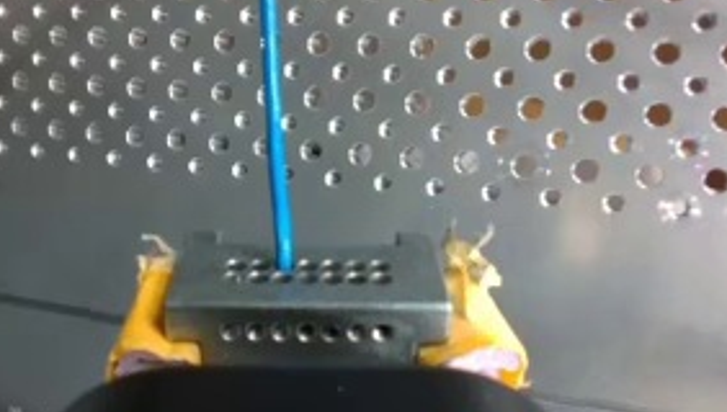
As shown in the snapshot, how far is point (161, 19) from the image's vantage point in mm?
318

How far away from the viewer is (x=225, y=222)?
313mm

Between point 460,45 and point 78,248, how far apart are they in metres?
0.18

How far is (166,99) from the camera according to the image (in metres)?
0.32

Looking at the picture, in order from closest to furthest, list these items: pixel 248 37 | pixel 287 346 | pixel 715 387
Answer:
1. pixel 287 346
2. pixel 715 387
3. pixel 248 37

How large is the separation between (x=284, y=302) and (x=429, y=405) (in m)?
0.04

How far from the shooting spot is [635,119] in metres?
0.27

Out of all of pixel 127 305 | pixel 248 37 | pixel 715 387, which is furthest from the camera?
pixel 127 305

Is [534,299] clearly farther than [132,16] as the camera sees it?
No

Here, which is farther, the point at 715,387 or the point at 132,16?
the point at 132,16

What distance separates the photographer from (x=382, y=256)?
0.421 ft

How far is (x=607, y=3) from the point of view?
0.27 meters

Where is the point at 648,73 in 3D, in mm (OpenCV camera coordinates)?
(93, -43, 264)

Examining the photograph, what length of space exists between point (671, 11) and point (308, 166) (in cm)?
13.5

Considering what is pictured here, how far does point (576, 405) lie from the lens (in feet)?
0.91

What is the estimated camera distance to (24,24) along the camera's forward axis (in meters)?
0.34

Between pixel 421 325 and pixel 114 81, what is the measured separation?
0.25 meters

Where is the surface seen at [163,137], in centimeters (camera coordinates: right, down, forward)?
(-8.3, -2.9, 31.8)

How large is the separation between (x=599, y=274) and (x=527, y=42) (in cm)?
8.4

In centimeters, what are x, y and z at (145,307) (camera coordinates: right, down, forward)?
(-3.5, 1.7, 12.3)

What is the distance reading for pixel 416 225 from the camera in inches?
11.40

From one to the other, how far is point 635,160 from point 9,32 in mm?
265

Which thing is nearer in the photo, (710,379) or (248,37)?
(710,379)
